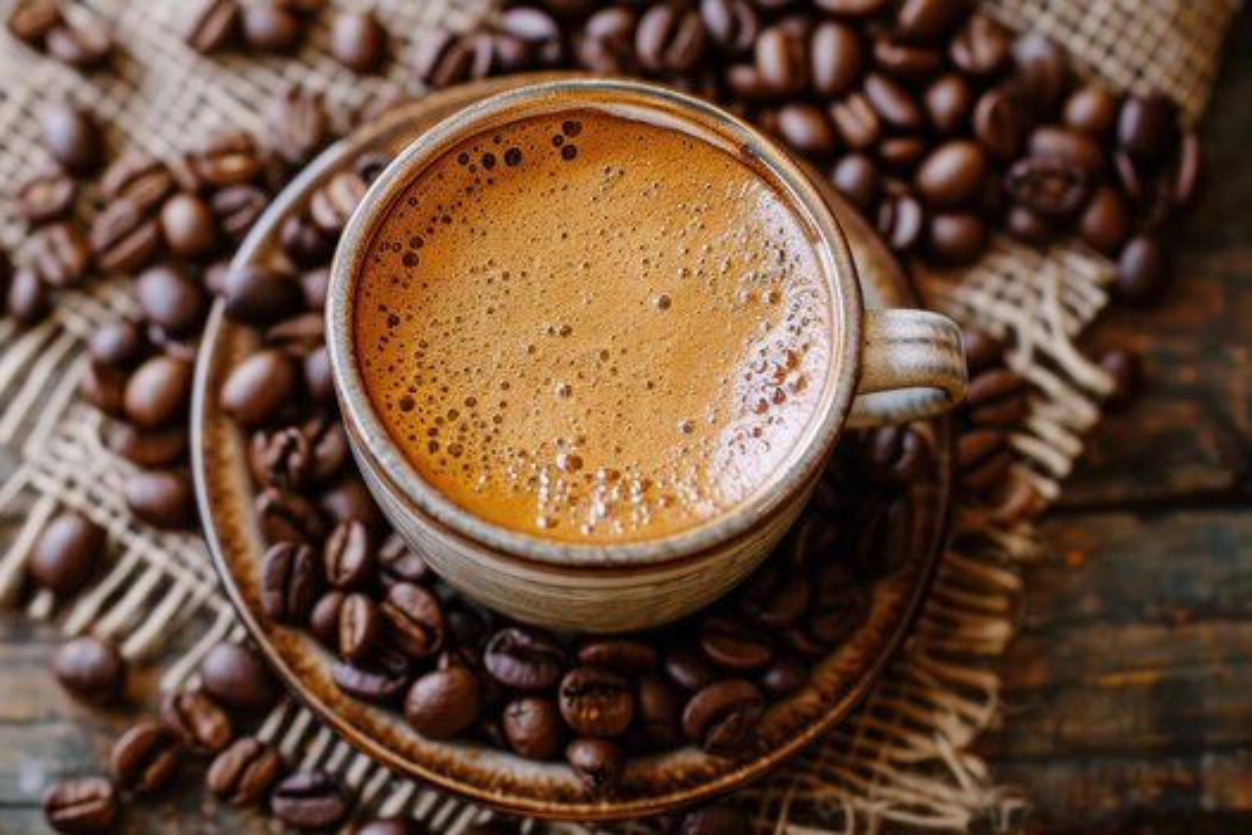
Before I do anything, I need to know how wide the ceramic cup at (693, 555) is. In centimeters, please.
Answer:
roughly 8.7 centimeters
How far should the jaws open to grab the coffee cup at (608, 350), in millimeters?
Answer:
I'd say 91 millimeters.
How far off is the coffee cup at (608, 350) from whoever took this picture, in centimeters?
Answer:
I'd estimate 35.9 centimeters.
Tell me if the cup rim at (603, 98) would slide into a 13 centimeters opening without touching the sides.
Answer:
yes
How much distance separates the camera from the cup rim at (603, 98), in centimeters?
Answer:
I'd say 35.8 centimeters.
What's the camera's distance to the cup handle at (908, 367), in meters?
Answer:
About 0.343 meters.
